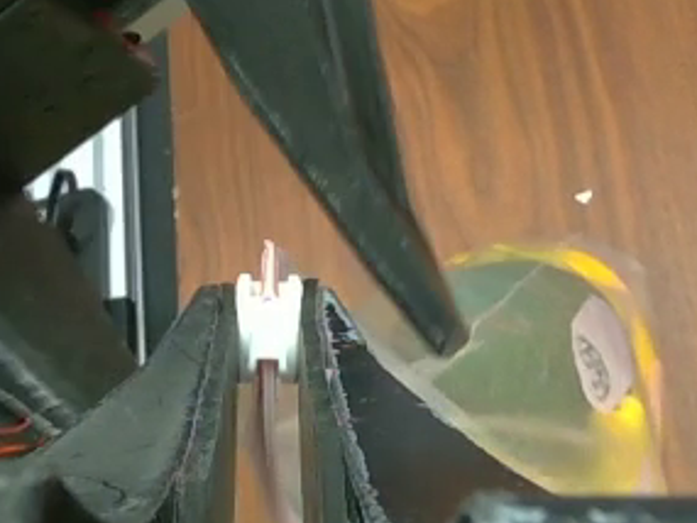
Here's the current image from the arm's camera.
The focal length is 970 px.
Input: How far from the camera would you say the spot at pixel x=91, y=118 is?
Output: 19.1 cm
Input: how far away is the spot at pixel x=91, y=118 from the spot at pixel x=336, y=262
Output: 31.2 cm
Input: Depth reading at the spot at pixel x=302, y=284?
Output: 14.1 cm
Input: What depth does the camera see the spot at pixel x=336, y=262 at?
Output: 49.9 cm
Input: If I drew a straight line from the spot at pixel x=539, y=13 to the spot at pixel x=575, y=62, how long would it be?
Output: 3.6 cm
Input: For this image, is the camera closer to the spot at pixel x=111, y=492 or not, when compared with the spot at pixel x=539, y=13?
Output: yep
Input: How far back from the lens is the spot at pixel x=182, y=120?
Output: 55.5 cm
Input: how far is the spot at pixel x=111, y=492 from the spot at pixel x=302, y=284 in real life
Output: 7.2 cm
